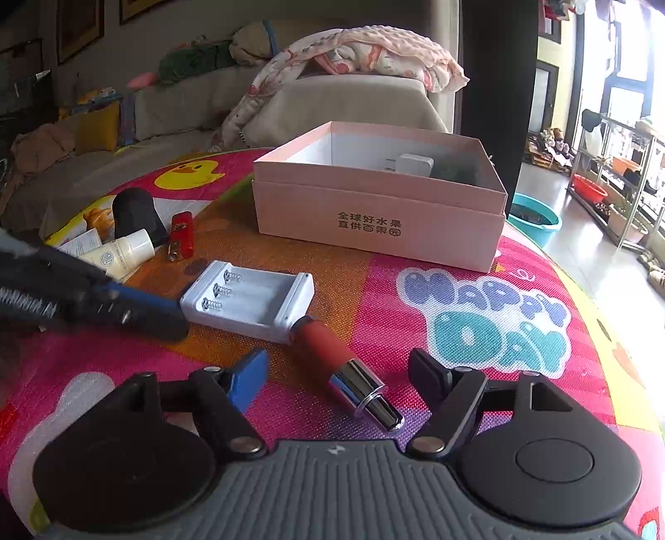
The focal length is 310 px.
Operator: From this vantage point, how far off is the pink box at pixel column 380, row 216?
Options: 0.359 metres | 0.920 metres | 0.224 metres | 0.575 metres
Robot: 0.224 metres
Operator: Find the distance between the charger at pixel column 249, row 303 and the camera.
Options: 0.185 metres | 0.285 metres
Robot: 0.185 metres
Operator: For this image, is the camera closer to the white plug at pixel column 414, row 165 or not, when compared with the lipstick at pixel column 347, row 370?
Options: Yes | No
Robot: No
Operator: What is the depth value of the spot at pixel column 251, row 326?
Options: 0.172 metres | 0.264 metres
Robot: 0.172 metres
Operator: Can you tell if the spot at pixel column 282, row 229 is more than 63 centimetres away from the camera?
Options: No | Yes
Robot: No
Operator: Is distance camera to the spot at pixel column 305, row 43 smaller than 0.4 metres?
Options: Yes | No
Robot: No
